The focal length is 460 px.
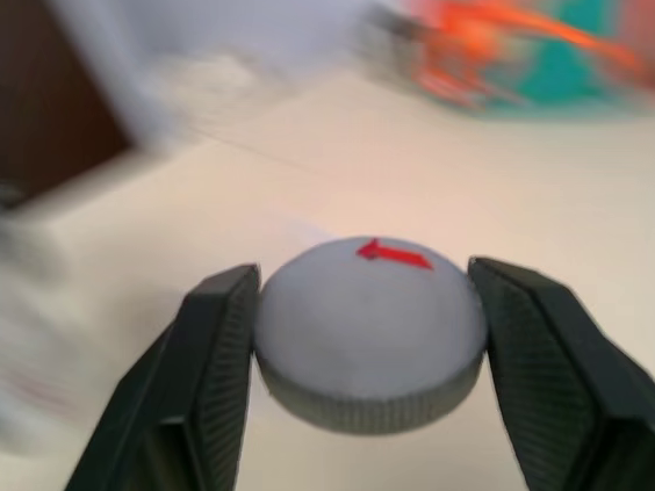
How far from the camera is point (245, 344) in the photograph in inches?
3.31

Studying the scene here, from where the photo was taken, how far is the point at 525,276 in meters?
0.080

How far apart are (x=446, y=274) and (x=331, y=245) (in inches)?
1.02

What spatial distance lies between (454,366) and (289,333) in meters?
0.030

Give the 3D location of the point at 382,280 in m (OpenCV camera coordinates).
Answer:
(0.011, 0.007, 0.094)

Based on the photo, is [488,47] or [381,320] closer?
[381,320]

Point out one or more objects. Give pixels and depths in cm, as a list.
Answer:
- lid (368, 330): 8.4 cm

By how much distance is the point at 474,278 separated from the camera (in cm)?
9.8

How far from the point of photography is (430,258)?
100mm

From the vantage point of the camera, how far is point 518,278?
0.263 feet

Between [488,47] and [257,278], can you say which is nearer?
[257,278]

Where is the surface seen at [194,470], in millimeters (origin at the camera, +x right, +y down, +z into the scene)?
(-18, 30, 62)

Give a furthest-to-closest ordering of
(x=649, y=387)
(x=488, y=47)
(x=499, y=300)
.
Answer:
(x=488, y=47)
(x=499, y=300)
(x=649, y=387)

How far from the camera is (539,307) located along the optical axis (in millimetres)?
71

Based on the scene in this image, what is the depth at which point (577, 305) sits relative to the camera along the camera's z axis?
7.1 centimetres

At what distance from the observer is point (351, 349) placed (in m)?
0.080

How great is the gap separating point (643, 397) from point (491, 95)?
1.493 ft

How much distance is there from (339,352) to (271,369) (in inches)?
0.49
